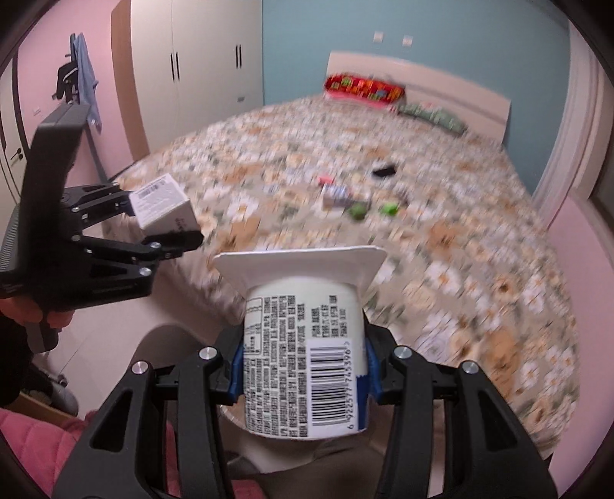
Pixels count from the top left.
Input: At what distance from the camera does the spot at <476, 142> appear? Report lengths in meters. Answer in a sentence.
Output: From the lens, the spot at <476, 142> is about 1.301 meters away.
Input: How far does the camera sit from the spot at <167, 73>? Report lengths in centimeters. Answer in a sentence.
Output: The spot at <167, 73> sits 133.3 centimeters from the camera.
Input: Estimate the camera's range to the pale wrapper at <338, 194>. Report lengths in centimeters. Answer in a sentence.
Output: From the viewpoint of this photo, the pale wrapper at <338, 194> is 57.1 centimeters away.
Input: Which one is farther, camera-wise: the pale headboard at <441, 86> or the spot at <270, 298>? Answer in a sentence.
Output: Of the pale headboard at <441, 86> and the spot at <270, 298>, the camera is farther from the pale headboard at <441, 86>.
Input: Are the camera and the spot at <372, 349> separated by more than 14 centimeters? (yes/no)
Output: no
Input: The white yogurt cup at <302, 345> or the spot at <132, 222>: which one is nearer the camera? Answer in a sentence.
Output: Of the white yogurt cup at <302, 345> and the spot at <132, 222>, the camera is closer to the white yogurt cup at <302, 345>.
